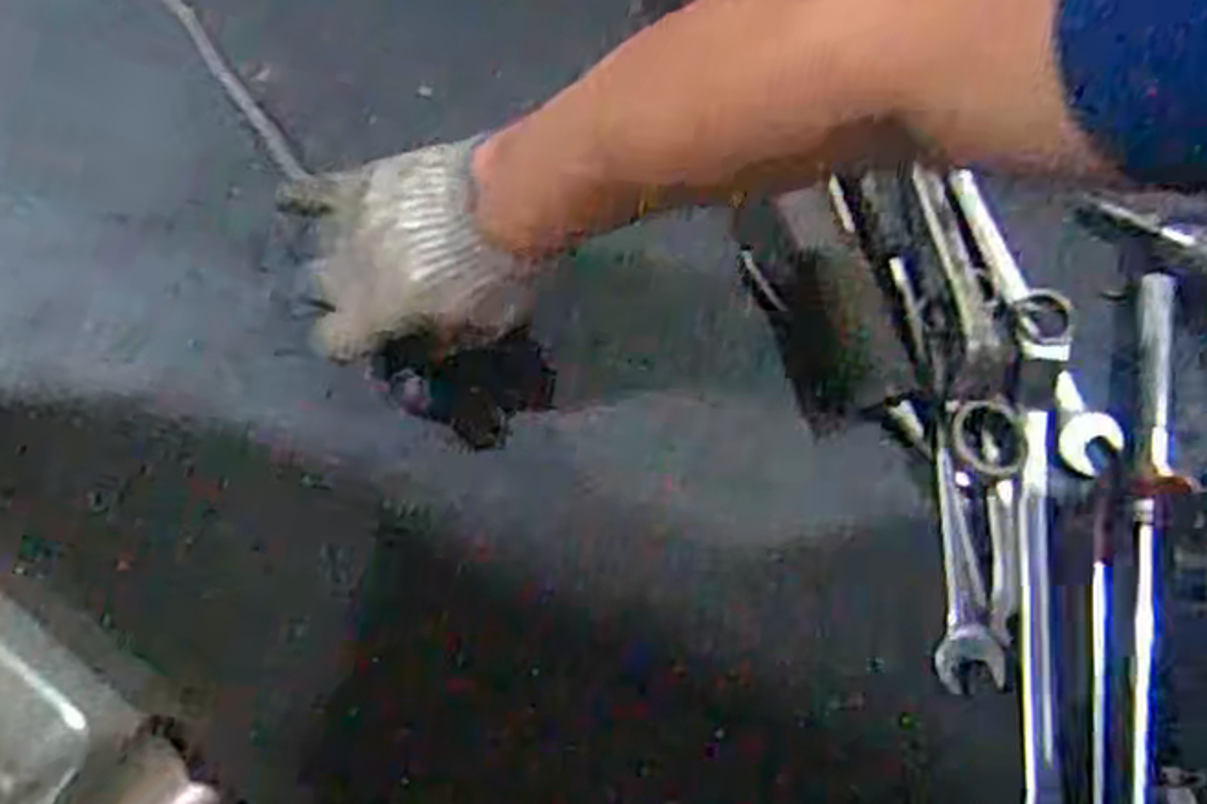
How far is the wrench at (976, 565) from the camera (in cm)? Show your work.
Edges: (973, 399), (973, 692)
True size parallel to the image plane ≈ 15.6 cm
Size in pixels = 692 - 399 = 293 px
Focal length ≈ 1290 px
Distance = focal length · true size / size in pixels = 1290 · 15.6 / 293 = 68.7 cm
